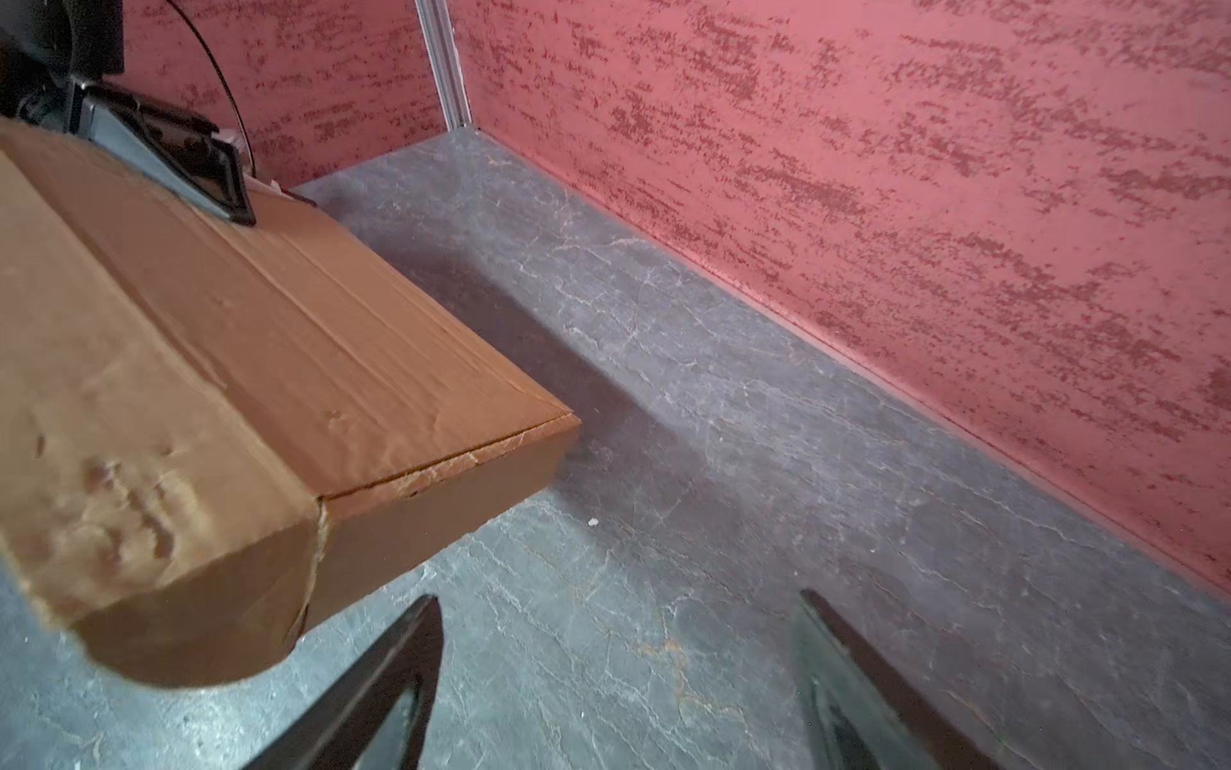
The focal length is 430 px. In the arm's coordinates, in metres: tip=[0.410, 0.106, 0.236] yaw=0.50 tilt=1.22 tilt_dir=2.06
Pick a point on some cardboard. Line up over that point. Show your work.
Cardboard: at (263, 426)
Where the gripper would land: (601, 735)
Offset right in the image ≈ -0.105 m
Offset up in the image ≈ 0.054 m
Image right, in the arm's axes = (cos(yaw), sin(yaw)) = (cos(0.50), sin(0.50)) = (0.878, 0.479)
Image up, in the arm's axes = (-sin(yaw), cos(yaw)) = (-0.479, 0.878)
Move = offset right * image right + offset up * image up = -0.105 * (0.878, 0.479) + 0.054 * (-0.479, 0.878) = (-0.118, -0.003) m
Goal = tip + move = (0.410, 0.106) + (-0.118, -0.003) = (0.292, 0.103) m
Length of the move = sqrt((-0.118)^2 + (-0.003)^2) = 0.118 m
Lined up to begin with (within 0.02 m)? 0.118 >= 0.02, so no
